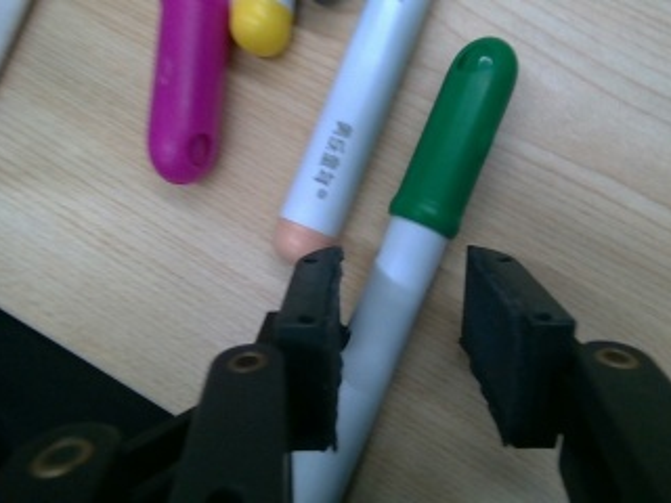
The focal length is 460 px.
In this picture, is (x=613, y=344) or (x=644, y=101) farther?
(x=644, y=101)

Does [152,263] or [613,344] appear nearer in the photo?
[613,344]

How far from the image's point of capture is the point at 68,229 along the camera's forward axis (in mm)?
128

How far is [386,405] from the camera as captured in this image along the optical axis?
0.116 meters

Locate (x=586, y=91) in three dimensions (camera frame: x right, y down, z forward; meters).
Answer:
(0.063, -0.041, 0.111)

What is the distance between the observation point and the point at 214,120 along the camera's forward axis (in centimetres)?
11.4

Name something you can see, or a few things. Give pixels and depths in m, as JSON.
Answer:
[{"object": "green-capped marker", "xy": [420, 229], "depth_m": 0.106}]

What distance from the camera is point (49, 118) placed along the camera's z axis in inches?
5.10

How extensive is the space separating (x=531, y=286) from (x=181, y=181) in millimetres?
84

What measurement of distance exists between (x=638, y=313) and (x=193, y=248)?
11.5 cm

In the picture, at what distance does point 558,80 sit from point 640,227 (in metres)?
0.042

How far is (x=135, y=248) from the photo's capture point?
0.411ft

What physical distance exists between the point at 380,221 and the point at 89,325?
8.3 cm

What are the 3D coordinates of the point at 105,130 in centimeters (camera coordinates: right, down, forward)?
(-6.2, -3.3, 12.7)

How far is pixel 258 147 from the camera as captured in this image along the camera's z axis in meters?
0.122

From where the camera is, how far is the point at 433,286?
11.6cm

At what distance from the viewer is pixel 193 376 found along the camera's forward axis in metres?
0.122

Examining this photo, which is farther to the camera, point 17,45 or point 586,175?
point 17,45
